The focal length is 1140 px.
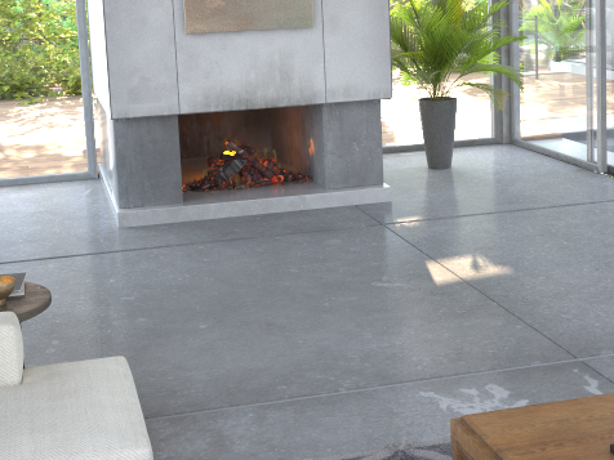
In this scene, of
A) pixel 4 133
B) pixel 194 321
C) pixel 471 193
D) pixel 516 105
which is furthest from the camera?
pixel 516 105

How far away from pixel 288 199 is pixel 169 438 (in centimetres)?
403

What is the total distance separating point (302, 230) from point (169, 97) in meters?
1.33

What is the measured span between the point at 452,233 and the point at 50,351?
2924mm

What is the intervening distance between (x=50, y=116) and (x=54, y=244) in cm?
252

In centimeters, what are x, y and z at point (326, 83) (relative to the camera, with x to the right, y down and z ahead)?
(14, -106, 821)

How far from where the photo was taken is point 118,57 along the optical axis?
782 centimetres

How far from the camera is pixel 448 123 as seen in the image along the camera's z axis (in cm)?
959

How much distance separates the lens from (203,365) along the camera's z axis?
5.23m

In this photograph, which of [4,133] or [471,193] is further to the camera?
[4,133]

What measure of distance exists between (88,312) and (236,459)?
2126 millimetres

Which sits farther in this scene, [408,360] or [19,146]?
[19,146]

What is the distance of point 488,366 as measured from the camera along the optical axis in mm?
5021

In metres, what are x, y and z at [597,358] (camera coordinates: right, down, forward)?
(1.27, 0.56, 5.05)

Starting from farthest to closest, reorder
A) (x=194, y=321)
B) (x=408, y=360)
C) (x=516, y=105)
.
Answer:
(x=516, y=105) → (x=194, y=321) → (x=408, y=360)

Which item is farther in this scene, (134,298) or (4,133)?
(4,133)

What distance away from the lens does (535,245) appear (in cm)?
703

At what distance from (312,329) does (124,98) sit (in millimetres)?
2939

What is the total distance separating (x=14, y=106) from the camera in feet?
32.2

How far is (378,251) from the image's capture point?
7063 mm

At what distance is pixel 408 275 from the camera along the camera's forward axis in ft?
21.4

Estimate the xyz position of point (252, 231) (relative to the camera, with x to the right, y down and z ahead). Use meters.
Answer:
(-0.37, 0.01, 7.78)

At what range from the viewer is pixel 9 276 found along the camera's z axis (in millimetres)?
5082
